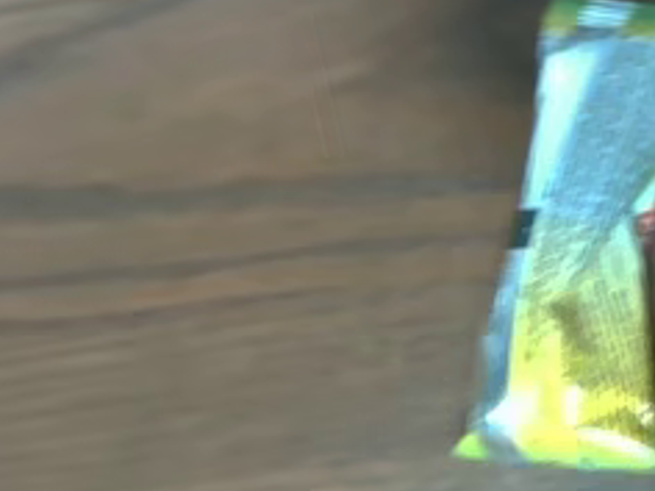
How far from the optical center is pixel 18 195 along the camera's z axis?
0.296 metres

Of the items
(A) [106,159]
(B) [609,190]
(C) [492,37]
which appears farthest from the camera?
(A) [106,159]

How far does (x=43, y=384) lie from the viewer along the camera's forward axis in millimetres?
287

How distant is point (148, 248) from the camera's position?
10.98 inches

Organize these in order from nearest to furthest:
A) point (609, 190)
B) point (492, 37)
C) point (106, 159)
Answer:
point (609, 190) < point (492, 37) < point (106, 159)

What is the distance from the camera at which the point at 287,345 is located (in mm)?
260

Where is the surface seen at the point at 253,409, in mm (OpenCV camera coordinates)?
(-20, 47, 262)

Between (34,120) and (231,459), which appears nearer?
(231,459)

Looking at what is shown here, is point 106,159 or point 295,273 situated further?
point 106,159

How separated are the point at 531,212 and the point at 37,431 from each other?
0.166 metres

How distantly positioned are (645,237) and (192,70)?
14.0cm

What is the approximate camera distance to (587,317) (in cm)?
20.2

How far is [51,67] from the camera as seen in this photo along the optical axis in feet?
0.974

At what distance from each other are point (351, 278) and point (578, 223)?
73mm

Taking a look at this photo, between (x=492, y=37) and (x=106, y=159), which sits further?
(x=106, y=159)

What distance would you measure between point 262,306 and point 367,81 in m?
0.070

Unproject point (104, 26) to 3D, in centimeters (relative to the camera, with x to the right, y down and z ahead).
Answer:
(-6.5, -6.5, 29.2)

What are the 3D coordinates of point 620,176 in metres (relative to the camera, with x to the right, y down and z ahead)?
(0.068, -0.016, 0.203)

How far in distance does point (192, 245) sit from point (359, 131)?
0.059m

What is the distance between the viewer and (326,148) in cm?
26.2

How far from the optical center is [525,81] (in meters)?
0.244

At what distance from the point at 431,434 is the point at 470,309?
3.6cm

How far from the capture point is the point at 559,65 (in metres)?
0.219
